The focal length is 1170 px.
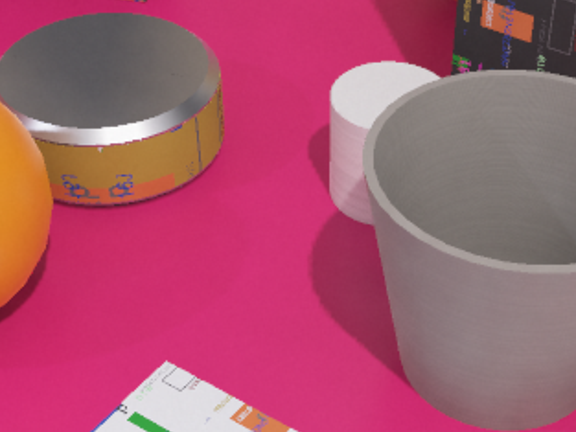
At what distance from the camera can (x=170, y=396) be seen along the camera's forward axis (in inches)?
14.33

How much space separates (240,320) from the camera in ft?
1.274

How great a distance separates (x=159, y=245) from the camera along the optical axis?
1.371 feet

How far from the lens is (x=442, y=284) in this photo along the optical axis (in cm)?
30.6

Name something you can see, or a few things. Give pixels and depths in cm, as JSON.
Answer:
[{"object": "cup", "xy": [525, 204], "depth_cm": 37.7}]

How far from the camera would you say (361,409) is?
1.175 ft

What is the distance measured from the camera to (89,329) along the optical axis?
38.7 cm
